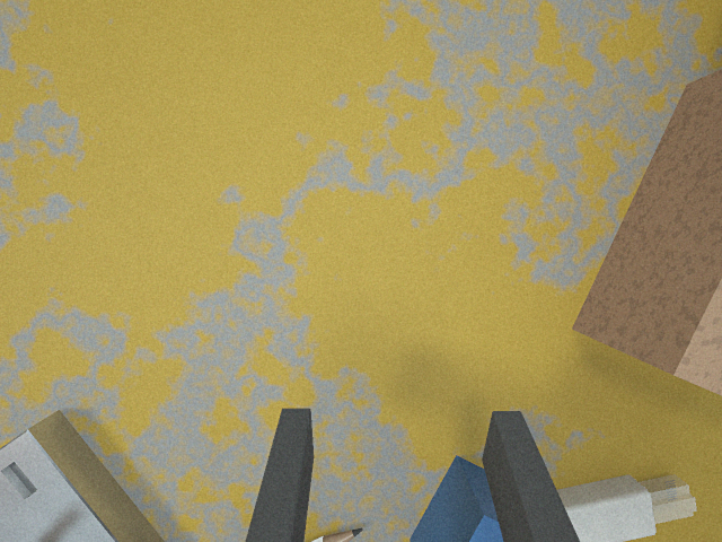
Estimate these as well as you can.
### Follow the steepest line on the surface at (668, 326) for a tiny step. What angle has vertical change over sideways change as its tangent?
90 deg

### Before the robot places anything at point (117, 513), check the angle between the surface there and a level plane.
90 deg

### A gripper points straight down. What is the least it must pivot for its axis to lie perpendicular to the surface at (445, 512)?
90 deg

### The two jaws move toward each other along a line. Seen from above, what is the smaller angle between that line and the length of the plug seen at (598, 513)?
13 deg

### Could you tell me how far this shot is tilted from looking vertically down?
6 deg

